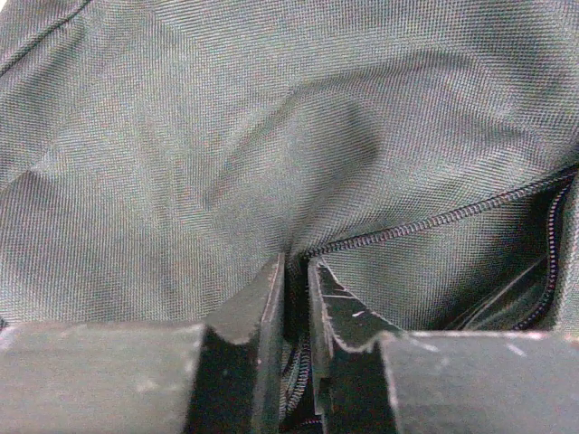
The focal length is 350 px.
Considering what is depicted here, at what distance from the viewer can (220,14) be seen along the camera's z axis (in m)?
0.144

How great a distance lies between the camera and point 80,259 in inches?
5.85

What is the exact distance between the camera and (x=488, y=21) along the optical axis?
132mm

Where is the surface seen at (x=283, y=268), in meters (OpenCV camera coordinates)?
(-0.004, 0.019, 0.129)

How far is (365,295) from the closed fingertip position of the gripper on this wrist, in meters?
0.031

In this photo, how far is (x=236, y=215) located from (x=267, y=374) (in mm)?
89

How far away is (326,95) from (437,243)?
77mm

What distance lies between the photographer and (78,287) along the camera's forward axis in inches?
5.80

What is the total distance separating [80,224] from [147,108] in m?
0.058

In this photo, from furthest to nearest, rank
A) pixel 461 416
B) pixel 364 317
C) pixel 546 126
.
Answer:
pixel 546 126, pixel 364 317, pixel 461 416

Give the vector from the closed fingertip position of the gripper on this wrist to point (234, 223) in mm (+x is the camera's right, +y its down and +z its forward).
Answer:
(-27, -16, 5)

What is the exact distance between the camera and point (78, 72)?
154 millimetres

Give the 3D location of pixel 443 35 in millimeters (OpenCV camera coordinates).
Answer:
(59, -71, 137)

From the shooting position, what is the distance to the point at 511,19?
5.10 inches

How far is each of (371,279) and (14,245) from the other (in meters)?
0.146

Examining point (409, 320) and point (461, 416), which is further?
point (409, 320)

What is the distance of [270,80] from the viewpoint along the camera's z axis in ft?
0.499

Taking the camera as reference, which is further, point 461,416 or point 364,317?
point 364,317

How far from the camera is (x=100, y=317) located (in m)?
0.148

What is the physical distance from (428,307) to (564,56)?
0.106 metres

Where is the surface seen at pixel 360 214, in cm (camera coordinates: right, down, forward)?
(2.5, -0.1, 13.5)

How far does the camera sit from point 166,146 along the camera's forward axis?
0.156 m

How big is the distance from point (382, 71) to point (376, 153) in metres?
0.035

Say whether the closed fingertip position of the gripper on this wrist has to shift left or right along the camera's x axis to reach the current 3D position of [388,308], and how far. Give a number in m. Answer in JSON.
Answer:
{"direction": "right", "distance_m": 0.037}

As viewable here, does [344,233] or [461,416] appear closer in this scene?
[461,416]

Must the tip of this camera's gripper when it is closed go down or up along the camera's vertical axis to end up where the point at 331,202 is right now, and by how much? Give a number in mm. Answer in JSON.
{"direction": "up", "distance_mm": 25}

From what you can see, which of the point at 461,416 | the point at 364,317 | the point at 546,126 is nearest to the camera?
the point at 461,416
